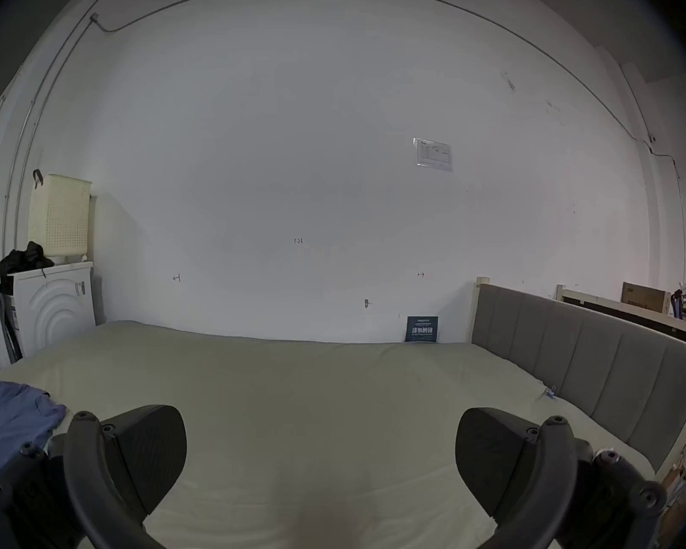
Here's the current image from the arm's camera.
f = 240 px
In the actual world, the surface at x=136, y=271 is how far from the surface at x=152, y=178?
0.527 m

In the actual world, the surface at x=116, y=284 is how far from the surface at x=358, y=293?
1.403 m

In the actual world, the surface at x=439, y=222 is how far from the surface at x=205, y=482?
1.316 m

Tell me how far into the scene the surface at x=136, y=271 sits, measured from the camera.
1.015 m

